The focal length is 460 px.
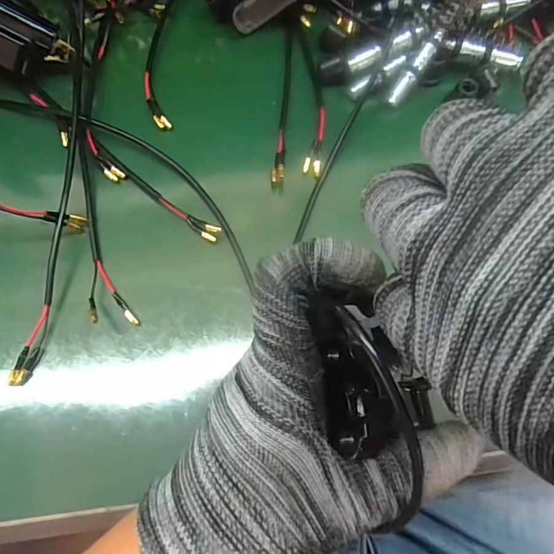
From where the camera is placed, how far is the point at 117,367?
0.808 ft

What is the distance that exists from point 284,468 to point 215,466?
1.07 inches

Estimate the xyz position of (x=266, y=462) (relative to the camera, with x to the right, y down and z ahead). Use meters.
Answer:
(-0.004, 0.065, 0.160)

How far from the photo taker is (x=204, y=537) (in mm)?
164

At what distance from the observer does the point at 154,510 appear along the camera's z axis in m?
0.181

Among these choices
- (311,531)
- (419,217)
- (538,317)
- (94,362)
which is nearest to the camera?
(538,317)

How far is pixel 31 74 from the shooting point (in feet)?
0.971

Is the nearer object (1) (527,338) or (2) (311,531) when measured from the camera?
(1) (527,338)

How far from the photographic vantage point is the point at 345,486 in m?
0.160

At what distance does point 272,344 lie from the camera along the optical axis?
0.166 m

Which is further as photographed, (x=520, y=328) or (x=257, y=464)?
(x=257, y=464)

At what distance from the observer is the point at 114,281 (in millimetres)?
261

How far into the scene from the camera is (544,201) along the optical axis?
0.090m

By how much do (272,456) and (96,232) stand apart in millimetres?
176

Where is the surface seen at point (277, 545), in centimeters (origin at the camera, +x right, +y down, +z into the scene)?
(0.0, 9.2, 15.8)

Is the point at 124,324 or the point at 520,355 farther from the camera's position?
the point at 124,324

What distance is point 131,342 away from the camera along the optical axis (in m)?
0.253

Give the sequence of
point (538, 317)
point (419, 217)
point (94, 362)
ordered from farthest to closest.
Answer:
1. point (94, 362)
2. point (419, 217)
3. point (538, 317)

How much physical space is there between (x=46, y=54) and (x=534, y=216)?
1.020 feet

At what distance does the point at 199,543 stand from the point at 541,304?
0.142 m

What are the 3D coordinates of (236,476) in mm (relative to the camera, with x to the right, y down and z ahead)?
(-15, 71, 164)

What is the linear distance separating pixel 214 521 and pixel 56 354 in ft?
0.453
